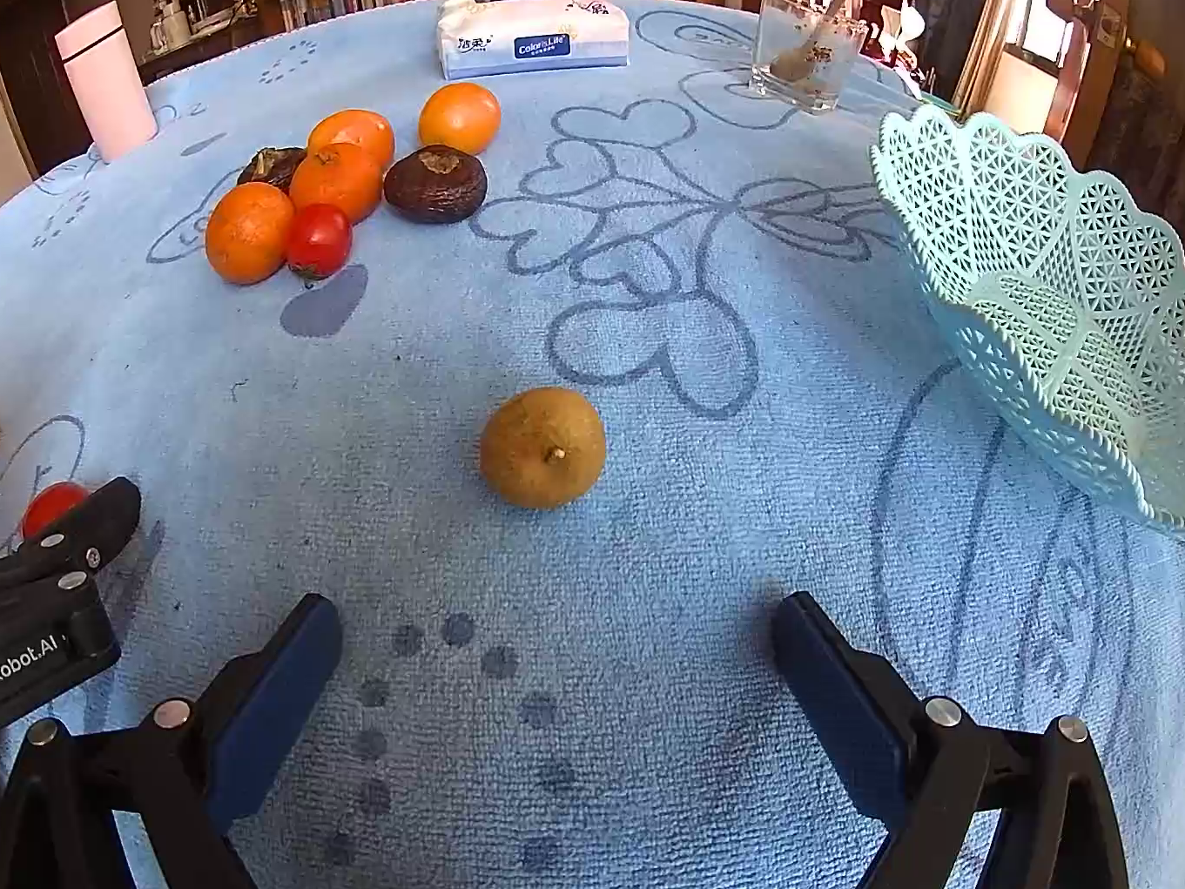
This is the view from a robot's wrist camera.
Question: Which is nearer to bumping into the top border of the picture: the yellow-brown round fruit near column 544, row 444 or the tomato near column 321, row 236?
Answer: the tomato

Question: If a tool must reach the yellow-brown round fruit near column 544, row 444 from the side facing the tomato near column 321, row 236, is that left or right, from the camera's view?
Answer: left

Question: Under the rule 'ignore the tomato near column 321, row 236 unless it is the farther of it and the yellow-brown round fruit near column 544, row 444 from the lens', is the tomato near column 321, row 236 ignored?
Answer: no

Question: If the tomato near column 321, row 236 and the yellow-brown round fruit near column 544, row 444 were slid sideways until both sat on one line of sight from the camera, which would be hidden behind the other, the yellow-brown round fruit near column 544, row 444 or the tomato near column 321, row 236?
Answer: the tomato

Question: Cutting away the image from the top down, is the tomato near column 321, row 236 gone before the yellow-brown round fruit near column 544, row 444?
Answer: yes

